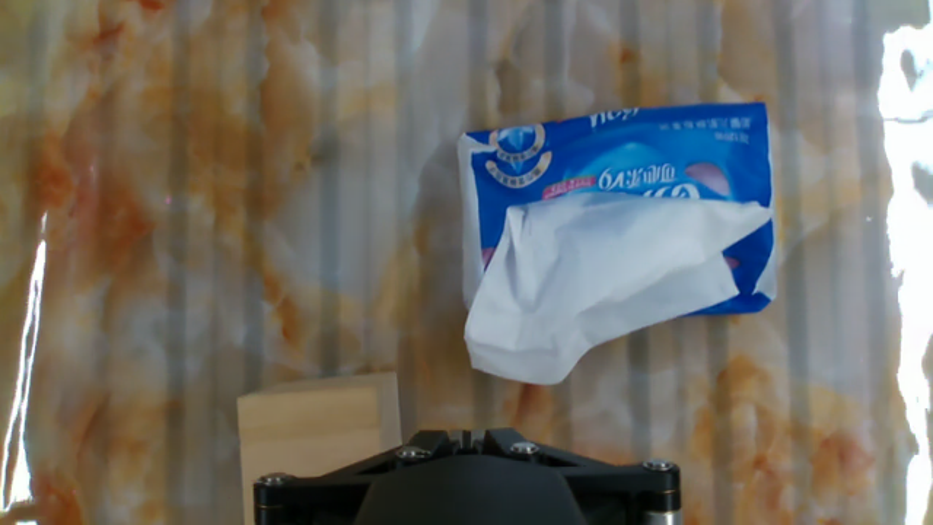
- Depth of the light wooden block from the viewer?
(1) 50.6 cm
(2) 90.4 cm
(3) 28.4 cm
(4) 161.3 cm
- (3)
